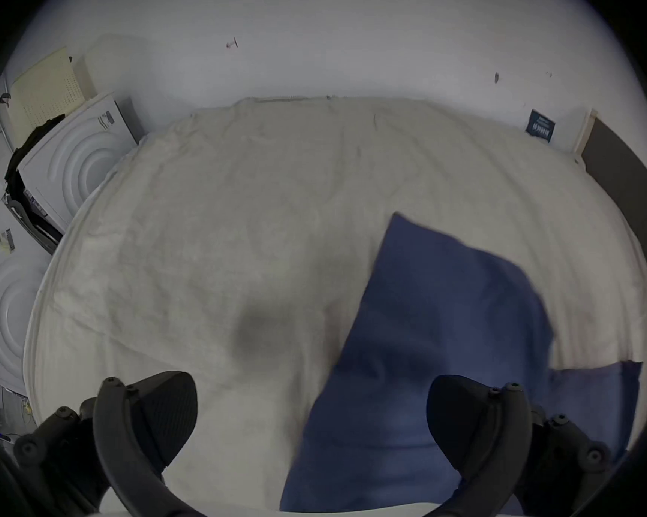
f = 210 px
Which one is more in the foreground, the spot at pixel (375, 244) or the spot at pixel (429, 370)?
the spot at pixel (429, 370)
is the spot at pixel (411, 236) nearer to camera compared to the spot at pixel (211, 344)
no
What depth would a depth sensor at the camera report for the spot at pixel (473, 129)?
approx. 16.0 inches
What's the camera depth reading for the spot at pixel (272, 344)?
approx. 5.9 inches
The spot at pixel (374, 118) — depth?
approx. 16.0 inches
